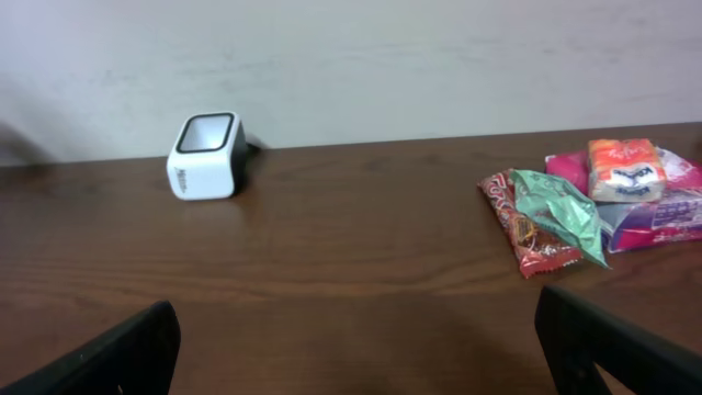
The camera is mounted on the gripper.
Q: Pixel <566, 117> closer than 100 centimeters to the lens?
A: yes
Q: Pixel <63, 227> closer than 30 centimeters to the lens?
A: no
Q: Pixel <399, 250> closer than 60 centimeters to the lens?
A: yes
Q: Pixel <465, 184> closer than 70 centimeters to the lens?
A: yes
Q: Pixel <298, 264> closer than 56 centimeters to the lens?
A: yes
Q: Pixel <445, 182> closer than 20 centimeters to the lens?
A: no
